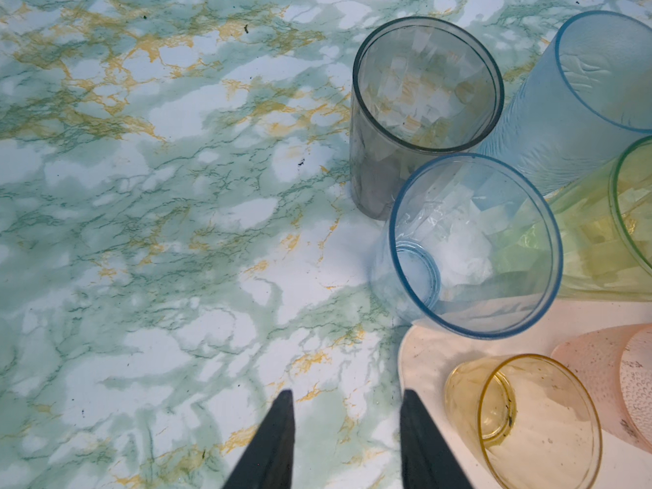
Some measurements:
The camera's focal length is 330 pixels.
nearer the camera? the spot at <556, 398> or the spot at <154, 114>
The spot at <556, 398>
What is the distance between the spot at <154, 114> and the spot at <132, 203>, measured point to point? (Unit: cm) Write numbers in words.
Eight centimetres
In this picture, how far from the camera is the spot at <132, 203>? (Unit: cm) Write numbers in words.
Twenty-nine centimetres
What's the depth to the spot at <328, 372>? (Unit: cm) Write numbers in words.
Twenty-seven centimetres
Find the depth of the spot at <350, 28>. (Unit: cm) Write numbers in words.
Thirty-five centimetres
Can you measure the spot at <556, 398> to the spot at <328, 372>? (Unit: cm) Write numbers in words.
Sixteen centimetres
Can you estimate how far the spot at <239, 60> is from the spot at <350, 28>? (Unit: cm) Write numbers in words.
Twelve centimetres
